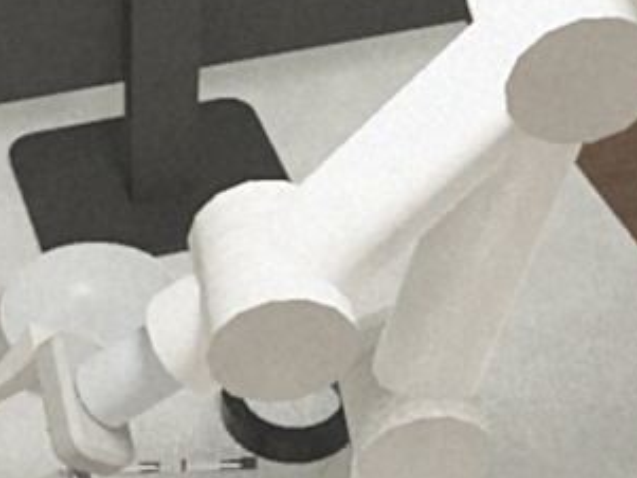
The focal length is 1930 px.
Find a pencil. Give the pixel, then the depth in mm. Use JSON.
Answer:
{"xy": [191, 464], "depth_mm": 1393}

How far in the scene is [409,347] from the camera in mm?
1208

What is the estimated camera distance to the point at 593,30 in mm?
1012

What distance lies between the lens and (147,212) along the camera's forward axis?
1.575m

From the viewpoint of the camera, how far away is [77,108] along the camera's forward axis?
5.504 feet

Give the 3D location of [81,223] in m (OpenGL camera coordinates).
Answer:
(-0.193, 0.013, -1.561)

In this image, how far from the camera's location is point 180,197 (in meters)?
1.590

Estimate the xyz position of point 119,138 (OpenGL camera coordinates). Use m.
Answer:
(-0.170, 0.086, -1.638)

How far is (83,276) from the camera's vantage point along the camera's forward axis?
1.508m

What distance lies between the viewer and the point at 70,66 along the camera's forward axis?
4.884 feet

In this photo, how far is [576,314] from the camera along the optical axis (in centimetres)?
153.8
